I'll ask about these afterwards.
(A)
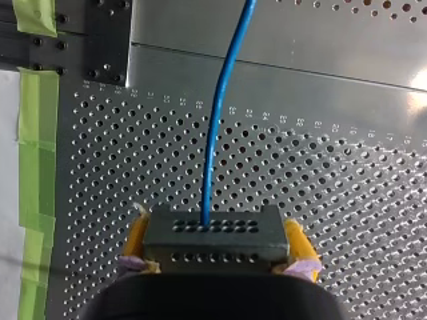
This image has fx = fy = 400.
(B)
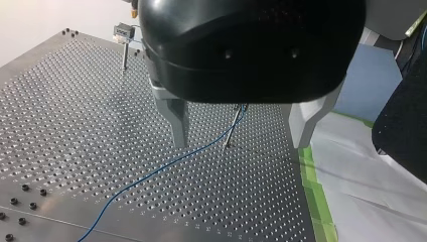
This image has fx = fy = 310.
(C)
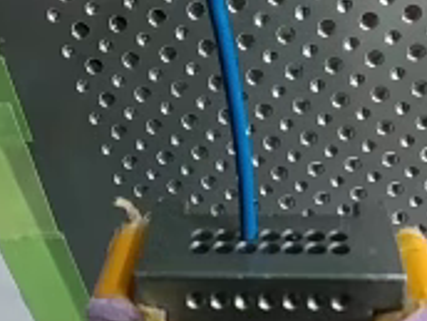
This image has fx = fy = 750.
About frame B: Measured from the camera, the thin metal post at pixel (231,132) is 29 in away.
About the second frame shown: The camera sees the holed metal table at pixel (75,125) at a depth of 26 in.
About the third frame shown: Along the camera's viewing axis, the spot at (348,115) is 15 in out.
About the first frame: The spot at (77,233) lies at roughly 21 in from the camera.
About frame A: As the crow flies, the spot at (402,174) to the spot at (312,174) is 4 in.
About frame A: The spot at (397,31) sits 17 in from the camera.
